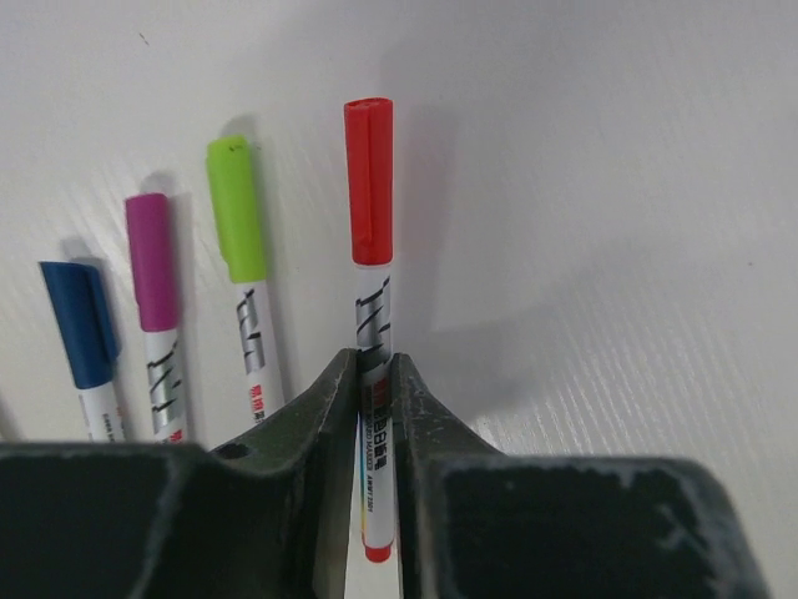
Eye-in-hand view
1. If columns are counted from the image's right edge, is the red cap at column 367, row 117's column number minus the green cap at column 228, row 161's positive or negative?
negative
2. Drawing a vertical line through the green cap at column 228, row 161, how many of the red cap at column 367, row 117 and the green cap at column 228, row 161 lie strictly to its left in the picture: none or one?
none
